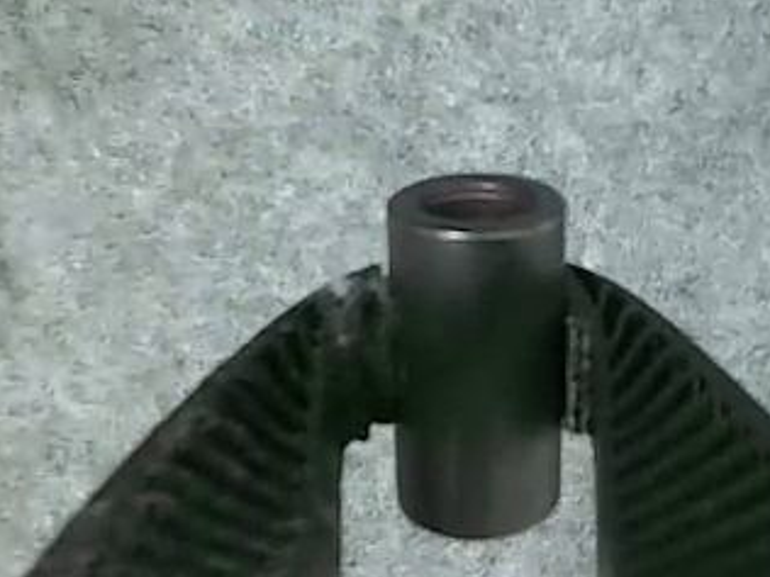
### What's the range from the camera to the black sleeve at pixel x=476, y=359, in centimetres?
Close to 12 centimetres.

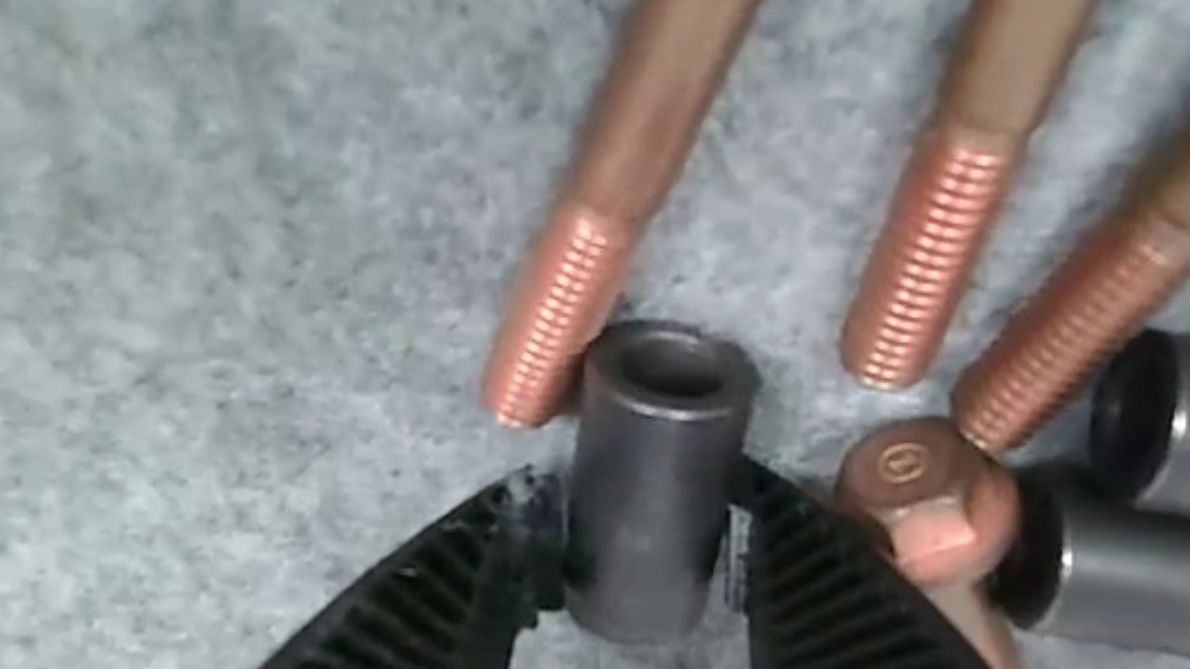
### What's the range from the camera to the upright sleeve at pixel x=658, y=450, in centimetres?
Close to 12 centimetres.

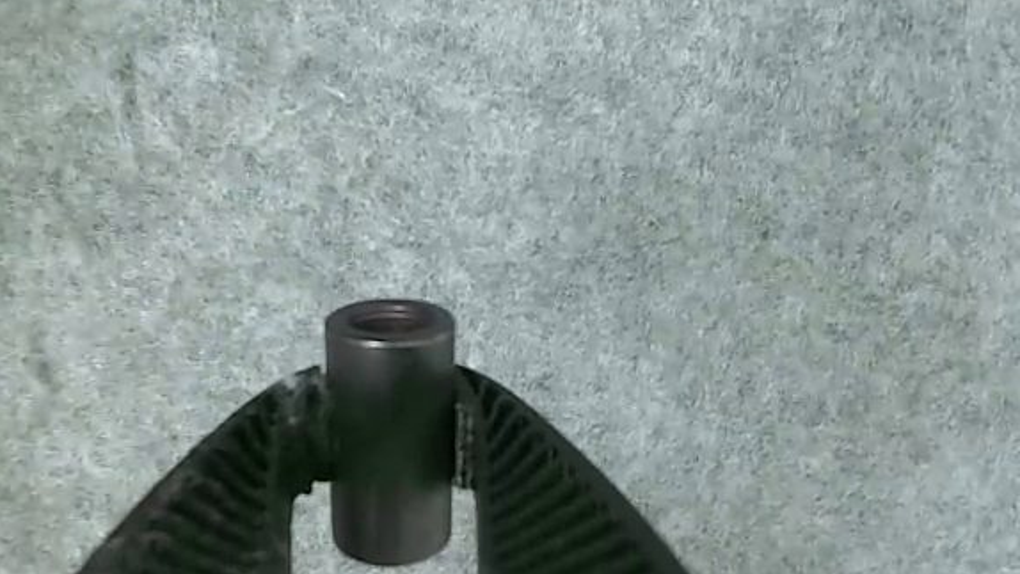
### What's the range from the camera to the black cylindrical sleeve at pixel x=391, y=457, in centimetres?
Close to 12 centimetres.

